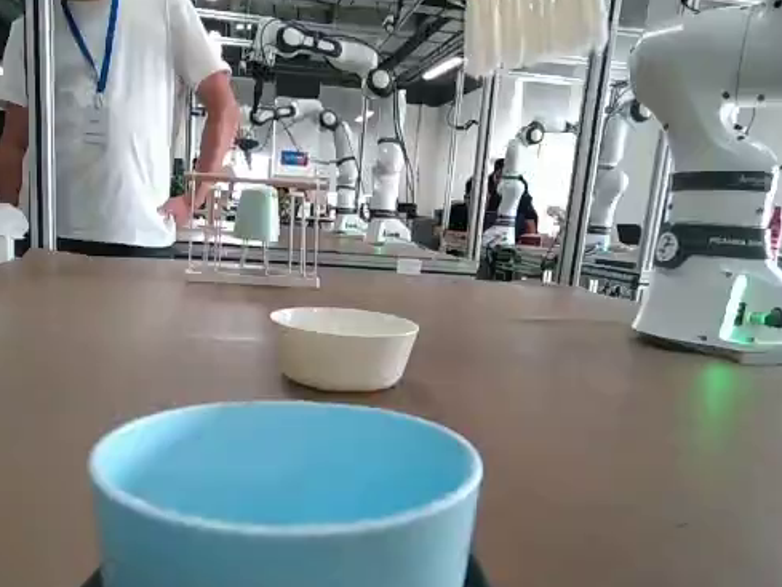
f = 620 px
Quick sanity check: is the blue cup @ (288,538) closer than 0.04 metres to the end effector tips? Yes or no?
No

